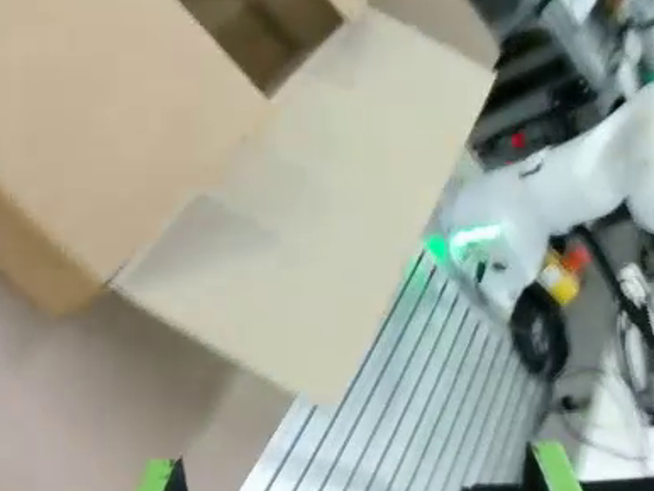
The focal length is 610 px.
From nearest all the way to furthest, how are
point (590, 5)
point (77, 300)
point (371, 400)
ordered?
point (77, 300) < point (371, 400) < point (590, 5)

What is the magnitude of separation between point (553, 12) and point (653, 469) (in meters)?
1.257

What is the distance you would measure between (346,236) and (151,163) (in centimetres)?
12.6

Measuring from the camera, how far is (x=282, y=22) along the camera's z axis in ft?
1.830

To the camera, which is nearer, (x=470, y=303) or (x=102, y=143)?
(x=102, y=143)

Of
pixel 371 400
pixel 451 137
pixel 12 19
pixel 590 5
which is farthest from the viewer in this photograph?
pixel 590 5

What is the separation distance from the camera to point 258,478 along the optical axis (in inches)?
23.71

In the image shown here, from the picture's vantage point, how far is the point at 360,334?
0.330 meters

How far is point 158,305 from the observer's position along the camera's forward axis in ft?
0.998

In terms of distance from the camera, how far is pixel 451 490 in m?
0.777

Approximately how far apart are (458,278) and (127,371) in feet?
1.905

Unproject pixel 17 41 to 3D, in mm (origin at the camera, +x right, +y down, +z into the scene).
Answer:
(-147, -100, 259)

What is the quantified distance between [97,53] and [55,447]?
241mm

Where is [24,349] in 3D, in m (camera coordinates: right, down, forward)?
(-0.190, 0.064, 0.351)

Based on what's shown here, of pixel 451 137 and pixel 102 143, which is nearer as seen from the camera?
pixel 102 143

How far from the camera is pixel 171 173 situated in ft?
0.960

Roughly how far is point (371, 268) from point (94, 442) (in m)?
0.211

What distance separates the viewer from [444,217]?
2.876 ft

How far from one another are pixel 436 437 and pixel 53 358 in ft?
1.829

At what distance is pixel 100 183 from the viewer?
281 mm

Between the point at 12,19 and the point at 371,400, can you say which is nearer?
the point at 12,19

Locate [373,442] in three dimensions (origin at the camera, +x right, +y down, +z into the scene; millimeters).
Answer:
(57, 236, 711)

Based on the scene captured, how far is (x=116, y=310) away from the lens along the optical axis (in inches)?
15.76
